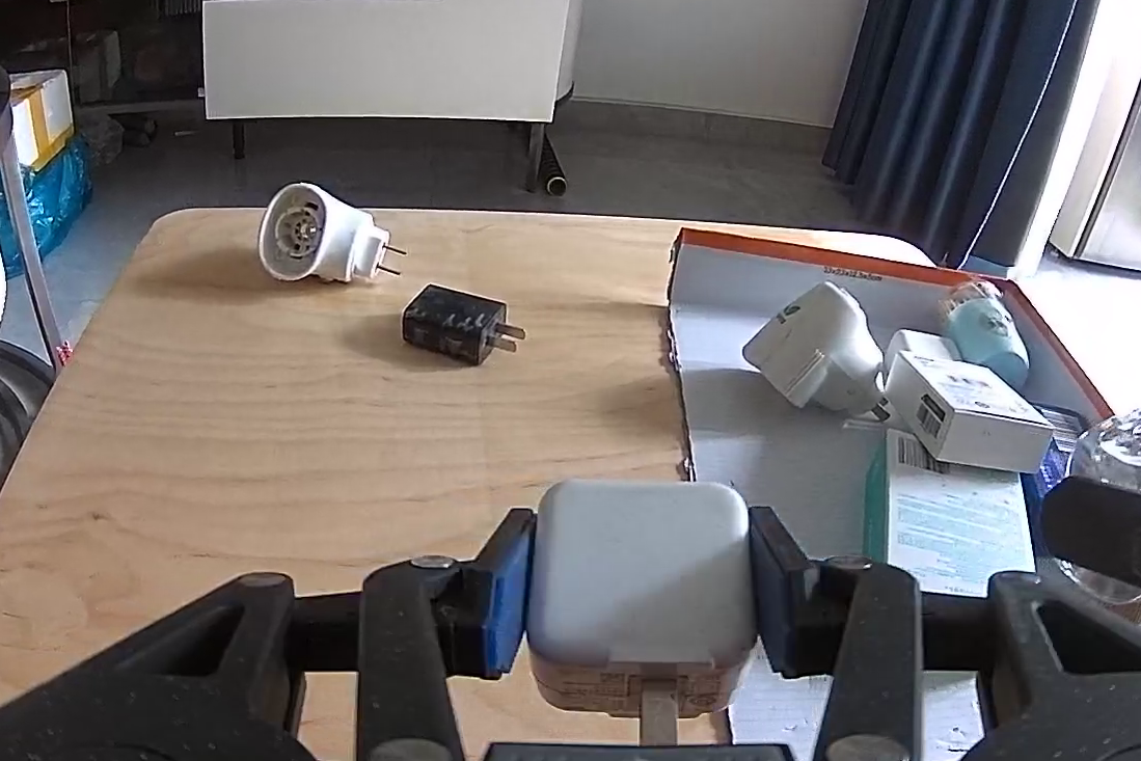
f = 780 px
(1) Tallying items from right to left across the image, does the white round plug adapter get tallied before the white square charger at (642, 572)?
Solution: no
(2) If you read the image row by row starting at the top edge, which of the white round plug adapter or the white square charger at (642, 572) comes up first?
Solution: the white round plug adapter
(3) Should the operator aim the camera further right or left to push the white round plug adapter out of the frame sooner?
Solution: right
(4) If the gripper traveled in a straight line from the camera to each object, which trip would be longer, the white square charger at (642, 572) or the white round plug adapter?
Solution: the white round plug adapter
(5) If the gripper traveled in a straight line from the camera to each object, which trip would be shorter, the white square charger at (642, 572) or the black charger at (457, 325)?
Solution: the white square charger
(6) If the arm must stay on the far side of the white square charger at (642, 572) from the black charger at (457, 325), which side of the white square charger at (642, 572) should it be on, right or left?
Solution: right
